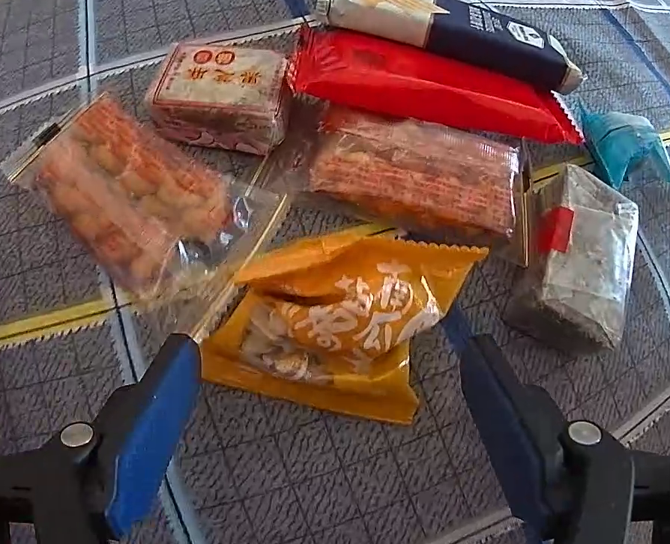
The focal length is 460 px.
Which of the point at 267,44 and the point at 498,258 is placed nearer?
the point at 498,258

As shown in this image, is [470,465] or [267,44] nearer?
[470,465]

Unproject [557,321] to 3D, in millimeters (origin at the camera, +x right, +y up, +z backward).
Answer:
(70, -17, -133)

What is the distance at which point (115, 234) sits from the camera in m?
0.130

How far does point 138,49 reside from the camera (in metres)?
0.179

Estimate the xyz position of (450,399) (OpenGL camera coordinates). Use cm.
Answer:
(3.7, -4.2, -14.3)

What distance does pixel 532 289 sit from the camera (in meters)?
0.138

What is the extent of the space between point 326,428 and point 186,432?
43 mm

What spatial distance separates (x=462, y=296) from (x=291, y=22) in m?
0.145

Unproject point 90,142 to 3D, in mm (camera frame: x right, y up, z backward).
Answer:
(-84, 43, -138)

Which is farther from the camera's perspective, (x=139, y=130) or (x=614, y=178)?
(x=614, y=178)

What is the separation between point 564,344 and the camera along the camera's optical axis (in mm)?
142

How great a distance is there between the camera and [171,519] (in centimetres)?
12.2

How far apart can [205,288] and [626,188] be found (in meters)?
0.187

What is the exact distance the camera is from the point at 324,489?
131 millimetres

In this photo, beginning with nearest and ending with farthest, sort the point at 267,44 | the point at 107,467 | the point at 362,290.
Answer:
the point at 107,467, the point at 362,290, the point at 267,44

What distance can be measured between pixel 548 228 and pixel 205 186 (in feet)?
0.372

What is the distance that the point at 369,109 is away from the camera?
0.510ft

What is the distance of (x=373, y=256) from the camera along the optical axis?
4.79 inches

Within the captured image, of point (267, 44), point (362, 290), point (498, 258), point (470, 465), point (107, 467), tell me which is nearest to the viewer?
point (107, 467)

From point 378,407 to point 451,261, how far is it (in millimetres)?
48

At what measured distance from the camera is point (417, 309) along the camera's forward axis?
123 millimetres

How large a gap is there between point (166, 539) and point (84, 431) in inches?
2.97
